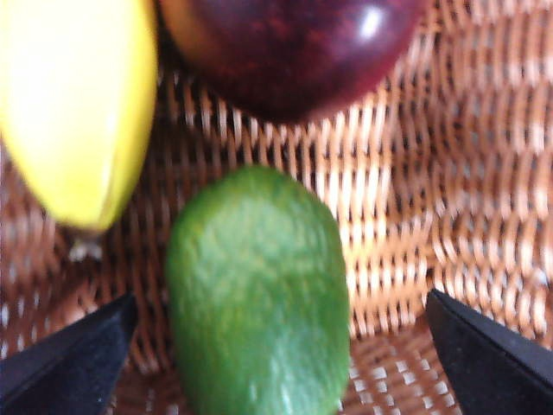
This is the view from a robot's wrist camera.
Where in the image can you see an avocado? (257, 295)
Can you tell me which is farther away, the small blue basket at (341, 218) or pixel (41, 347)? small blue basket not visible
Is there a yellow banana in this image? yes
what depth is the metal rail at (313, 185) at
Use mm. no metal rail in this image
